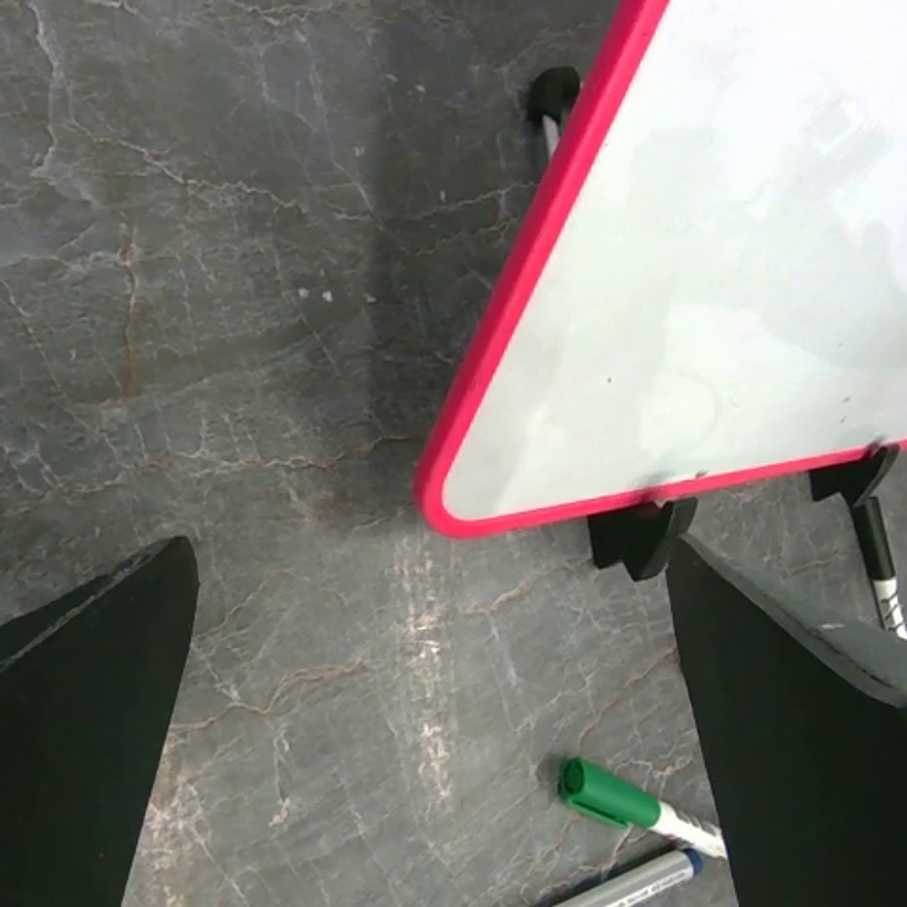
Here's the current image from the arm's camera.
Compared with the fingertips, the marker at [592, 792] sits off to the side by 0.048 m to the right.
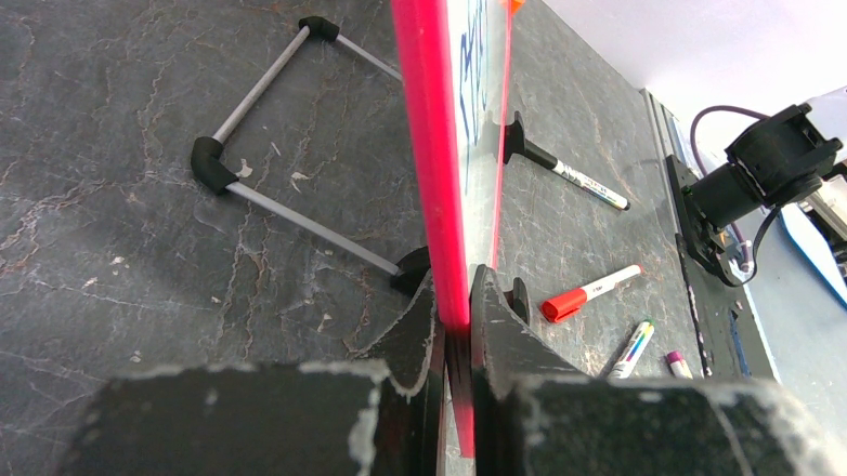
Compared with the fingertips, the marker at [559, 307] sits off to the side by 0.058 m to the right.
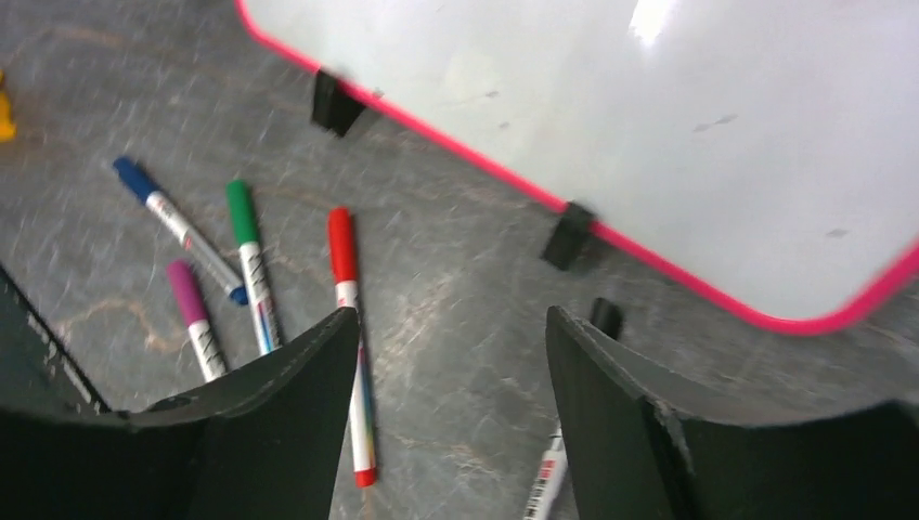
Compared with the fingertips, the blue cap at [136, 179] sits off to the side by 0.204 m to the left.
